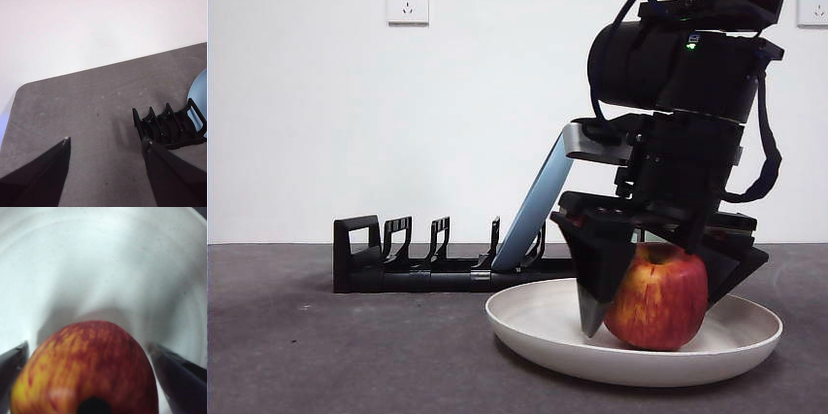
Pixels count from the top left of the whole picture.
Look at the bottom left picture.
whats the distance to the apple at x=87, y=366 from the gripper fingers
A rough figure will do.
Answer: Roughly 6 cm
